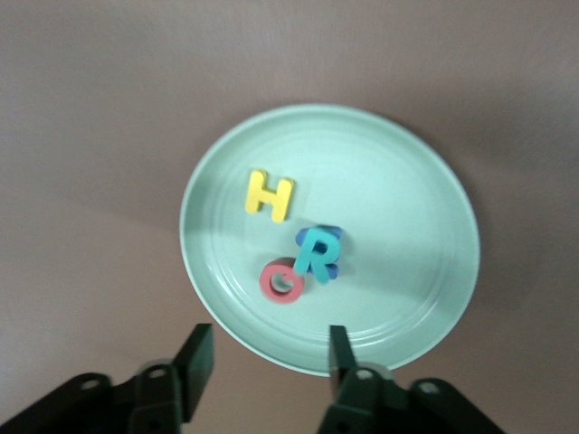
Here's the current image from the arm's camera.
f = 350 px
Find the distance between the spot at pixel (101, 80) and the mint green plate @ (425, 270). The straight-line distance between the spot at pixel (101, 80) and the mint green plate @ (425, 270) is 267 millimeters.
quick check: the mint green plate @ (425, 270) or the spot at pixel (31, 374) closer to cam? Between the mint green plate @ (425, 270) and the spot at pixel (31, 374), the one more in the foreground is the mint green plate @ (425, 270).
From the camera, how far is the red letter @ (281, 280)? The red letter @ (281, 280) is at a depth of 273 millimeters.
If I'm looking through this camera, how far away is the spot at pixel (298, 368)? The spot at pixel (298, 368) is at a depth of 273 millimeters.
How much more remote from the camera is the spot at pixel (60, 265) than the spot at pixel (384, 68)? The depth of the spot at pixel (60, 265) exceeds that of the spot at pixel (384, 68) by 127 millimeters.
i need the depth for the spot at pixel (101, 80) In camera coordinates, the spot at pixel (101, 80) has a depth of 254 millimeters.
